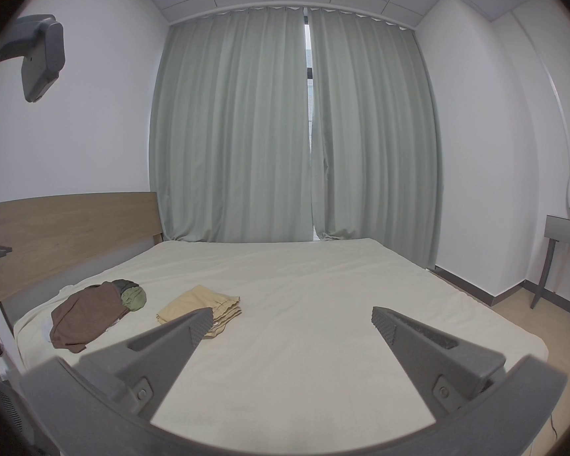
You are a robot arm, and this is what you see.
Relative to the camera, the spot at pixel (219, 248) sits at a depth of 130.5 cm.
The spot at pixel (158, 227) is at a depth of 140.2 cm.
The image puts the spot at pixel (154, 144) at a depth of 127.0 cm.
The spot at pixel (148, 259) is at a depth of 99.6 cm.
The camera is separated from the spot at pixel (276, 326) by 49.2 cm.
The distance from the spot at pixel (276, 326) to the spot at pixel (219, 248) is 95.8 cm.
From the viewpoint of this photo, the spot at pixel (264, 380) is 31.1 cm away.
